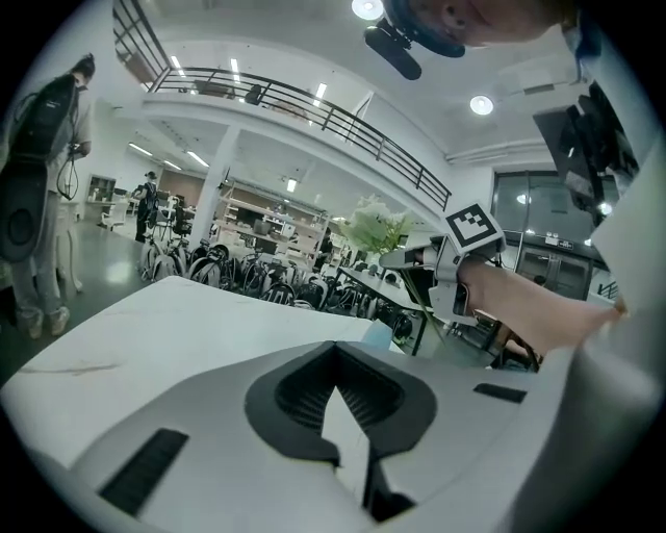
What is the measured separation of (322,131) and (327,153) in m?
0.39

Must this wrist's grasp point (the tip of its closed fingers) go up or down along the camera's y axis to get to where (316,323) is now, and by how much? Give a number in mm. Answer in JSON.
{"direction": "down", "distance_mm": 112}

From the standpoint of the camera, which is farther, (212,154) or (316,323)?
(212,154)

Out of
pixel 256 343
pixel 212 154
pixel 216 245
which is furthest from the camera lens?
pixel 212 154

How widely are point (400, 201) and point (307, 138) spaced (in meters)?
2.16

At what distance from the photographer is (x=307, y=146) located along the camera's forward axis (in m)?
2.23

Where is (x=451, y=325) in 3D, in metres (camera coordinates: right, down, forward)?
(2.849, 1.424, 3.116)

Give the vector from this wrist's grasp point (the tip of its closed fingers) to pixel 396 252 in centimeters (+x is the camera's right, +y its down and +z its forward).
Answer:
(10.0, -7.6, 14.1)

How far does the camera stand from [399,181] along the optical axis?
110.25 inches

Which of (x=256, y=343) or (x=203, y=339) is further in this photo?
(x=256, y=343)

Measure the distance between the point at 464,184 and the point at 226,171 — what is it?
18.244 ft

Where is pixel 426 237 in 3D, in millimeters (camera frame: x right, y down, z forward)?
(2763, -836, 4195)

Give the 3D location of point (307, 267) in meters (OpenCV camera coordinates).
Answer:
(-0.482, 0.017, 3.011)

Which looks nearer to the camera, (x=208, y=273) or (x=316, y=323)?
(x=316, y=323)

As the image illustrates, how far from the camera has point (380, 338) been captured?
0.833 feet

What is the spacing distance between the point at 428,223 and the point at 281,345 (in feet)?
13.77

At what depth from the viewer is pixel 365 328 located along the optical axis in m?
0.50

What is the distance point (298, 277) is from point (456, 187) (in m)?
4.85

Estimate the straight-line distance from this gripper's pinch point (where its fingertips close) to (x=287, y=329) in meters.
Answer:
0.29

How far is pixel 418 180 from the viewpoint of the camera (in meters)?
3.24

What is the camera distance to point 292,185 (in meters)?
4.06

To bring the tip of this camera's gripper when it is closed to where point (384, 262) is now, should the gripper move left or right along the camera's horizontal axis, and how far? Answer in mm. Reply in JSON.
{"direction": "right", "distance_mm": 84}

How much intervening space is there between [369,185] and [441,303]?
10.486 ft

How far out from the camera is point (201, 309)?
0.29m

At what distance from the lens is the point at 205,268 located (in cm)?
132.6

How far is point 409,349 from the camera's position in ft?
6.12

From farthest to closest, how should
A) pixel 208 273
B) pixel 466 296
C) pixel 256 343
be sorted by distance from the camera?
pixel 208 273 → pixel 256 343 → pixel 466 296
